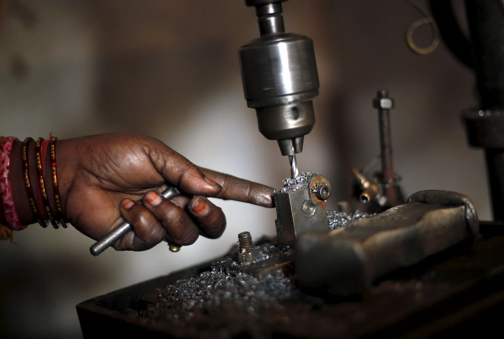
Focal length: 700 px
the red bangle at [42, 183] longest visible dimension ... 66 millimeters
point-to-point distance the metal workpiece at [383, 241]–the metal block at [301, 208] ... 86 millimeters
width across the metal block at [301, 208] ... 41 millimeters
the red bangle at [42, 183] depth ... 515 millimeters
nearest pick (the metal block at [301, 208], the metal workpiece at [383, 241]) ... the metal workpiece
